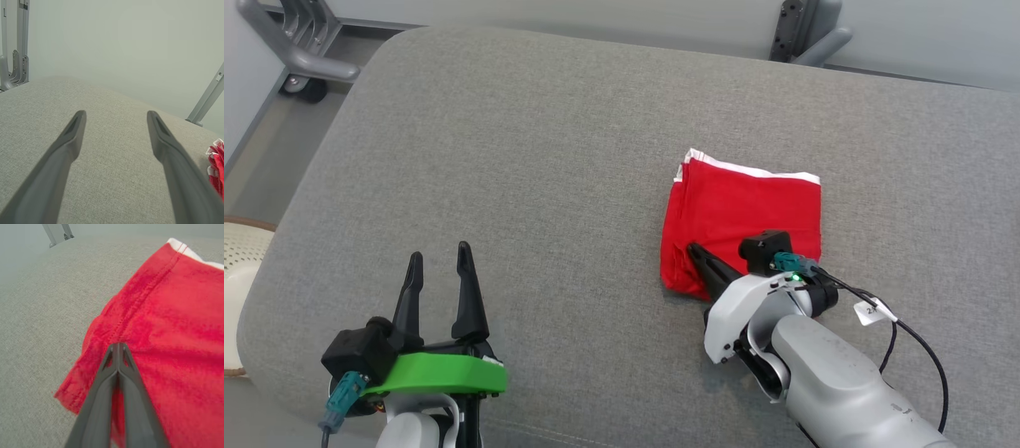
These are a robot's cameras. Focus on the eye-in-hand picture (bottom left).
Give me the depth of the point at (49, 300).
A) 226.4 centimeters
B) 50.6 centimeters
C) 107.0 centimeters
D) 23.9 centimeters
D

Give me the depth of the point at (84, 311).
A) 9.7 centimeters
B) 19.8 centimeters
B

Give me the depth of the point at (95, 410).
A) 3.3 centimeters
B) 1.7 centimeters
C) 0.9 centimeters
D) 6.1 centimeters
D

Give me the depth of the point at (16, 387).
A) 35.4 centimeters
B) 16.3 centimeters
B

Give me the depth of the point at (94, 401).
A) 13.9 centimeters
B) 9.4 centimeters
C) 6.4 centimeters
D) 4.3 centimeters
C

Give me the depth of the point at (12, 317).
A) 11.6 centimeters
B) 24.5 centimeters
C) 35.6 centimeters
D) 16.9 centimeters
B

